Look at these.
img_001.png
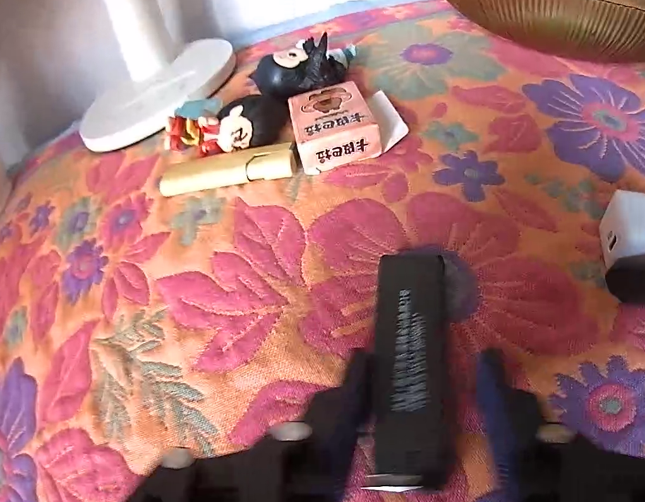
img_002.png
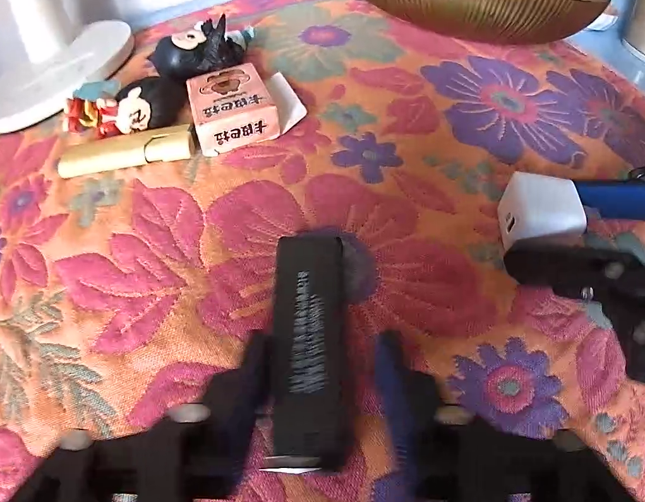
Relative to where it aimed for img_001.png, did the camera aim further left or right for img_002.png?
Right.
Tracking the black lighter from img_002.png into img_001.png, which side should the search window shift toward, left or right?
Right.
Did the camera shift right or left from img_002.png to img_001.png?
Left.
